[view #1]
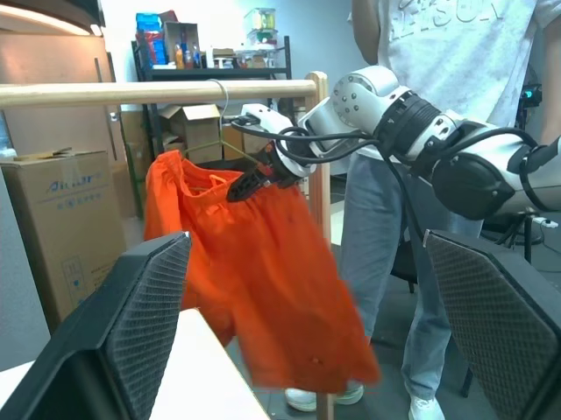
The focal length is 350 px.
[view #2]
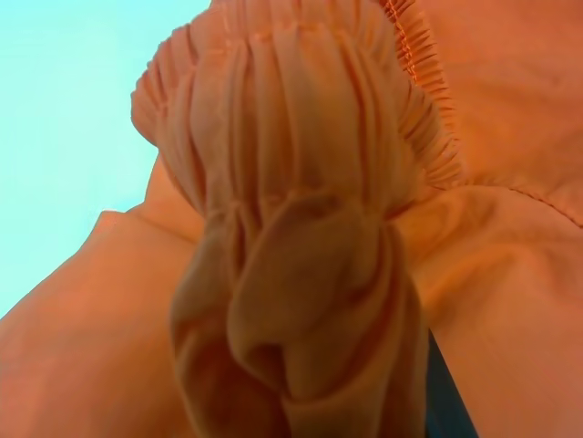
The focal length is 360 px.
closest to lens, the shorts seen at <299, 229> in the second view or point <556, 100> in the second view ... the shorts seen at <299, 229> in the second view
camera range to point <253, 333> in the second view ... 73 millimetres
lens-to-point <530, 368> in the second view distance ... 117 millimetres
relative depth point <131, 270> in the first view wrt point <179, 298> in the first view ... -25 millimetres
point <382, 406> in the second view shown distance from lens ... 71 millimetres
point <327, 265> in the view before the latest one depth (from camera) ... 547 millimetres
